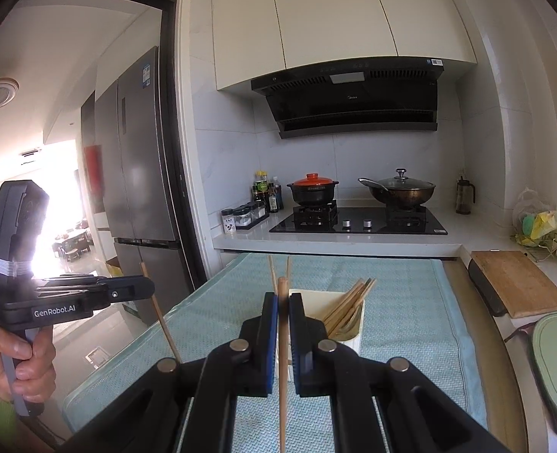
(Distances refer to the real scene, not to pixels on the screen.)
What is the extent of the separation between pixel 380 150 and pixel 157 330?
131.3cm

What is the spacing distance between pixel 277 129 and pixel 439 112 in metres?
0.987

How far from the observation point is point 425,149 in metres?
1.061

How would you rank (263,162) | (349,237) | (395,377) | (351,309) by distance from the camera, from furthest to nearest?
(263,162) → (349,237) → (351,309) → (395,377)

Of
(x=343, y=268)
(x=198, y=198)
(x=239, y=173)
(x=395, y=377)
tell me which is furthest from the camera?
(x=239, y=173)

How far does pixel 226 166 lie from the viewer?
3.809ft

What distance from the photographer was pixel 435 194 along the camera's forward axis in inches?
43.49

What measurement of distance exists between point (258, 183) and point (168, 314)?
0.939 metres

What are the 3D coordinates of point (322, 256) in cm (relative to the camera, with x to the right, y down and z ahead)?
(16.1, 10.9, 84.4)

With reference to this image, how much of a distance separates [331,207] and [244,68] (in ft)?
2.690

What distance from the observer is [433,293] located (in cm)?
51.9

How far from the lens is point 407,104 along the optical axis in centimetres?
91.6

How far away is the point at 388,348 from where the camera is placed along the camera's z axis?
15.23 inches

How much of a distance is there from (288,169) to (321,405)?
1.299 metres

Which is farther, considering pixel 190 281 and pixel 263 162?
pixel 263 162

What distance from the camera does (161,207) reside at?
41.85 inches

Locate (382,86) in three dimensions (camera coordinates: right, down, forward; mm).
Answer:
(493, -677, 900)

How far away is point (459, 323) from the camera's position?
38.3 cm

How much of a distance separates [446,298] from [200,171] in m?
1.021

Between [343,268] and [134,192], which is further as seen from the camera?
[134,192]

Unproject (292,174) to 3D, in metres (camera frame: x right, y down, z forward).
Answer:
(0.083, -0.323, 1.423)

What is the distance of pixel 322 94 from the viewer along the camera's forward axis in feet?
3.387

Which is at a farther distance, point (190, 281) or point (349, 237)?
point (190, 281)
